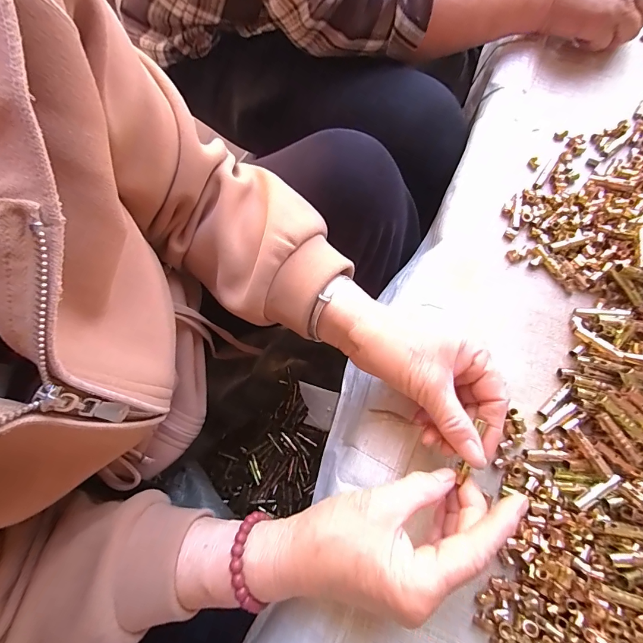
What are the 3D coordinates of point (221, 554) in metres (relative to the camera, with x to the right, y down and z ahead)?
(-0.063, 0.149, 0.237)

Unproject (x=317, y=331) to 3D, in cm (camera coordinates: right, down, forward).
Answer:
(-0.3, 0.8, 30.2)

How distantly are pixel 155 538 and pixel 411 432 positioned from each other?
8.12 inches

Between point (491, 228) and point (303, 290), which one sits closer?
point (303, 290)

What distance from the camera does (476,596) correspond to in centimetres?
26.8

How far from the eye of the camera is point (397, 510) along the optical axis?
22.8 centimetres

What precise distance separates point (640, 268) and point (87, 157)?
0.40 m

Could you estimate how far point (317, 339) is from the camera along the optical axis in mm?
310

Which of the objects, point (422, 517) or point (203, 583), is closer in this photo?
point (203, 583)

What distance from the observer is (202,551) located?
0.796 ft

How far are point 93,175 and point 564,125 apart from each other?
43.6cm

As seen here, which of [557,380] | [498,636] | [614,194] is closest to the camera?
[498,636]

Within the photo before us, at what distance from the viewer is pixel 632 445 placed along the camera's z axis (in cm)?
27.4

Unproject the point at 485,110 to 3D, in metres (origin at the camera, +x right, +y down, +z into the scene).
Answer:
(0.177, -0.228, 0.402)

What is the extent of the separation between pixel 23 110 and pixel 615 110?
1.655 feet

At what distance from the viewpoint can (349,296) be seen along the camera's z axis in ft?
0.90

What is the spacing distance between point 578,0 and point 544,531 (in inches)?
19.36

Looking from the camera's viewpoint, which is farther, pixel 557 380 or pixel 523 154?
pixel 523 154

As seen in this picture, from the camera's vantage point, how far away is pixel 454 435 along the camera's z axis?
0.24m

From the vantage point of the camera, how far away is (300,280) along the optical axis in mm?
279

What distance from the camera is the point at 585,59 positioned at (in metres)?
0.41

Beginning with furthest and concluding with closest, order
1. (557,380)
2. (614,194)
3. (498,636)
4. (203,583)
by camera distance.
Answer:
(614,194) → (557,380) → (498,636) → (203,583)

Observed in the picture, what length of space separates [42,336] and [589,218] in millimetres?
420
